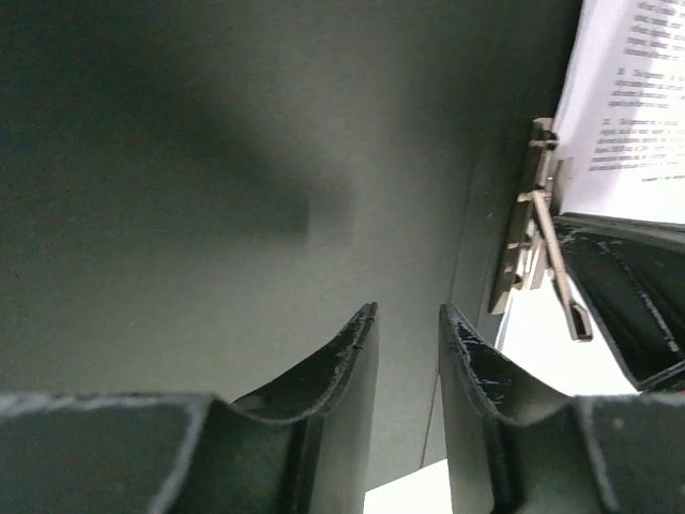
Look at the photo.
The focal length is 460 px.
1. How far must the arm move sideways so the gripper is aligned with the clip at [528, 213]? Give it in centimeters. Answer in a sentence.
The left/right gap between the gripper fingers and the clip at [528, 213] measures 5.5 cm to the right.
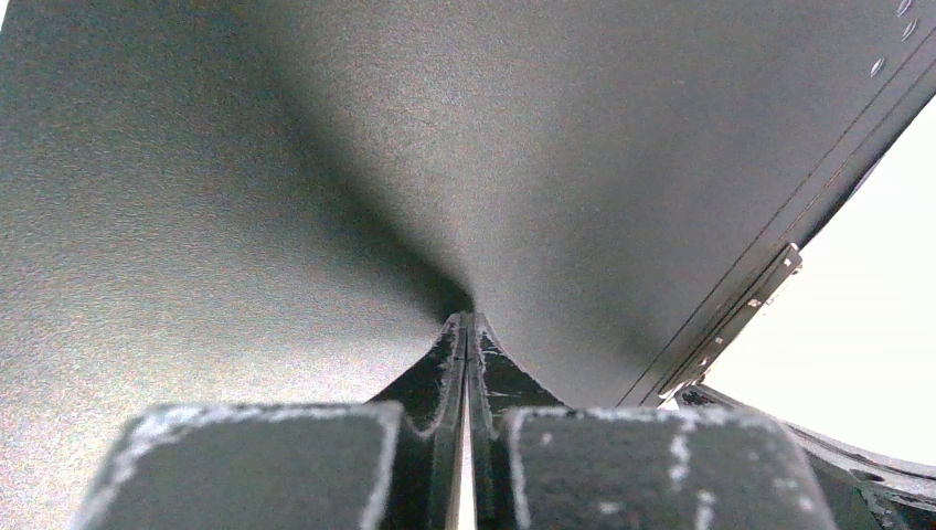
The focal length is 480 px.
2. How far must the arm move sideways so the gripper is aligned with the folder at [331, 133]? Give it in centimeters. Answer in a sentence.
The left/right gap between the gripper fingers and the folder at [331, 133] measures 2.8 cm to the left.
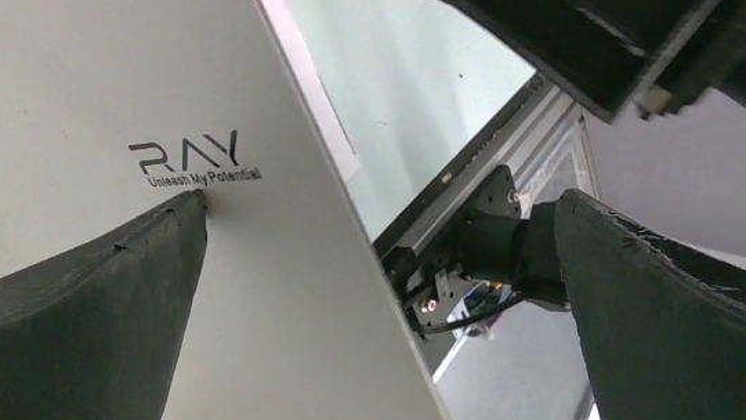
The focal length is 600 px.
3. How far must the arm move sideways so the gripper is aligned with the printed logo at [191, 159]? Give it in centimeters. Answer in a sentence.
The left/right gap between the gripper fingers and the printed logo at [191, 159] measures 4.6 cm to the left.
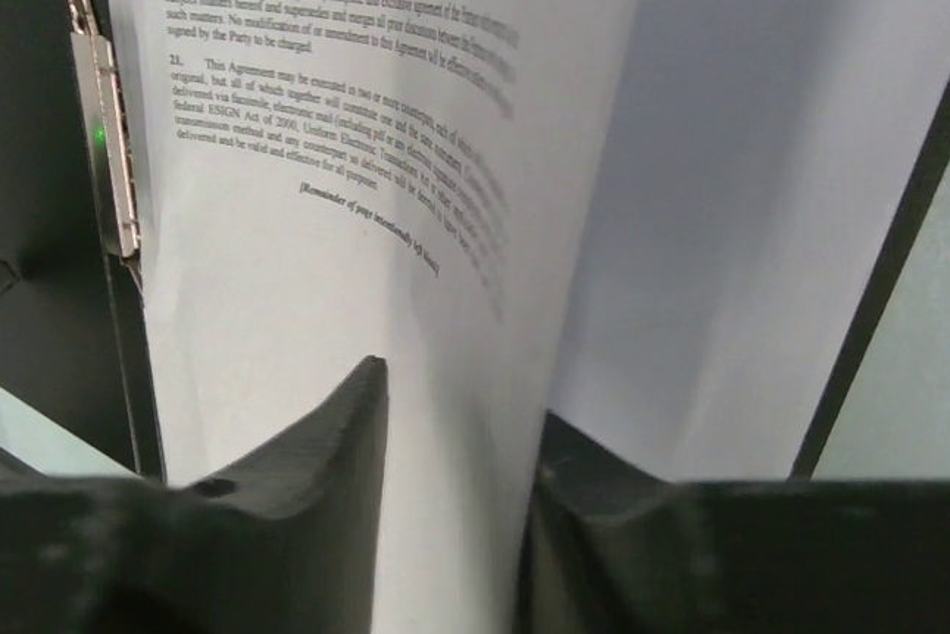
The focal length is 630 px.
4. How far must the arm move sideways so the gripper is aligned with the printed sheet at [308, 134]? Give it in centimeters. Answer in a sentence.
The left/right gap between the gripper fingers and the printed sheet at [308, 134] measures 3.5 cm to the left.
